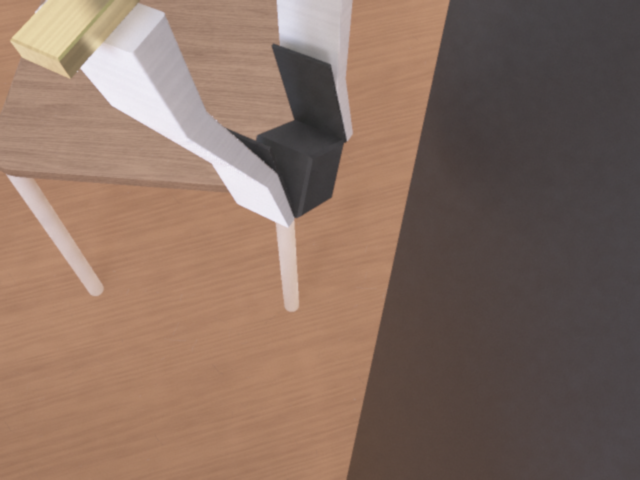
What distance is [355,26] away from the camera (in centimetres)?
171.3

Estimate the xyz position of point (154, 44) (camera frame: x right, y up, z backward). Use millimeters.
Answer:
(-35, 41, -152)

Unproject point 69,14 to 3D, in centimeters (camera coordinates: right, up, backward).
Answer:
(-5.1, 4.6, -14.6)

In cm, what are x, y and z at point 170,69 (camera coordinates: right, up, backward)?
(-3.3, 3.8, -16.0)

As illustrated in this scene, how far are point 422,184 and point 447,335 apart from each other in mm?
61

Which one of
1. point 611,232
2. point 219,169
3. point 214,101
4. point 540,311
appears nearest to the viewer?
point 611,232

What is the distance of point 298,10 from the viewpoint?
22.9 centimetres

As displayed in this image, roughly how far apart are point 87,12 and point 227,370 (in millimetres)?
1218

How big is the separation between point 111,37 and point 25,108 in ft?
3.162

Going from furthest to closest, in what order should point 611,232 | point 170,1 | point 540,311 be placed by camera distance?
point 170,1
point 540,311
point 611,232

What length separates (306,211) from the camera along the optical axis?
26.0 centimetres

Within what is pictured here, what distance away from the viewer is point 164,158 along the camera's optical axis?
0.988 metres

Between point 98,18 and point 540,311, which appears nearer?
point 98,18

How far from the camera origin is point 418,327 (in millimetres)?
323

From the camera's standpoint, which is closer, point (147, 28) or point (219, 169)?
point (147, 28)

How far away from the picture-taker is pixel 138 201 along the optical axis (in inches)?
58.62

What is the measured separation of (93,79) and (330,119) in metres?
0.101

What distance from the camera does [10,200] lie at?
1.489m

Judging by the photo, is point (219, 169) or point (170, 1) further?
point (170, 1)

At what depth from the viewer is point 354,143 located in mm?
1558

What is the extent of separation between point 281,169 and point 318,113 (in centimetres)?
2.5

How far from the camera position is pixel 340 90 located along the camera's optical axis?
0.245m
